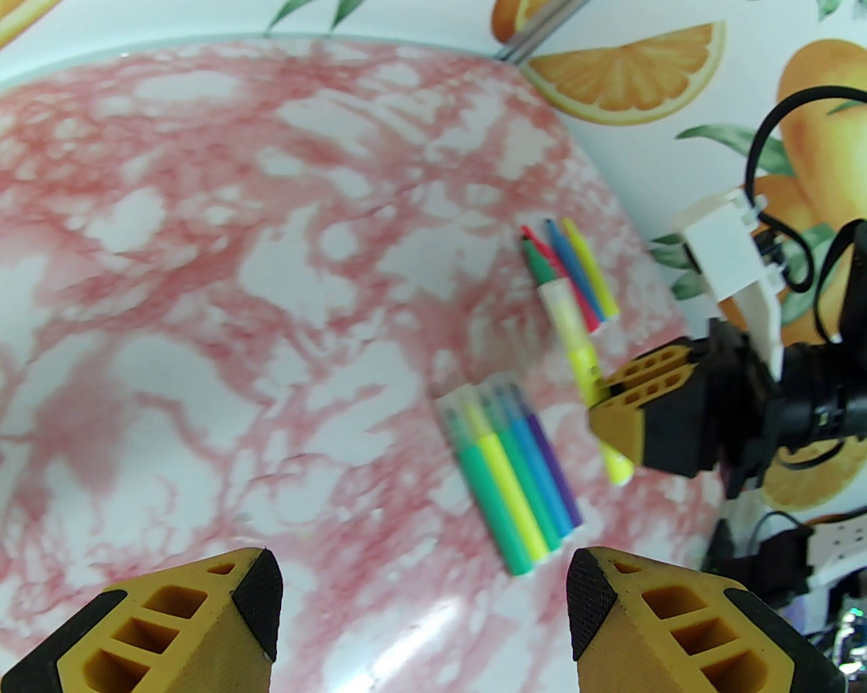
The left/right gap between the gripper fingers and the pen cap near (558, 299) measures 3.2 inches to the right.
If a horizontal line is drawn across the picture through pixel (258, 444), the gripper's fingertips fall below it.
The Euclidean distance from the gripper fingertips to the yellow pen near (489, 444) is 7.7 inches.
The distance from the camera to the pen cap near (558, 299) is 8.8 inches.
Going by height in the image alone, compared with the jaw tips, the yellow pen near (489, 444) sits higher.
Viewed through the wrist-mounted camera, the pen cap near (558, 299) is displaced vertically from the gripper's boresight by 0.1 inches up.
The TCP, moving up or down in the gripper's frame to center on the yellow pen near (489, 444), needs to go 3.9 inches down.
